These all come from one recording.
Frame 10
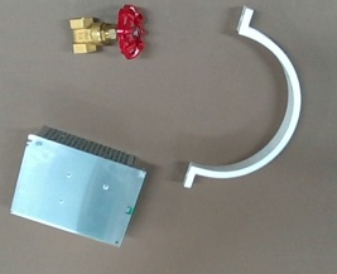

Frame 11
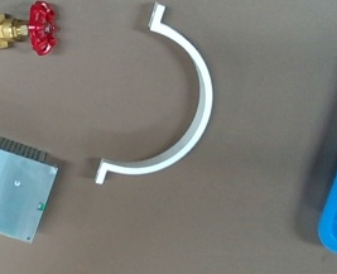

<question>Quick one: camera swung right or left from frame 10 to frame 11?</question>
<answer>right</answer>
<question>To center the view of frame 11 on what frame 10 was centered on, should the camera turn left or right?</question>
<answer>left</answer>
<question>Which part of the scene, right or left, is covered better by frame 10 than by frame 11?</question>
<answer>left</answer>
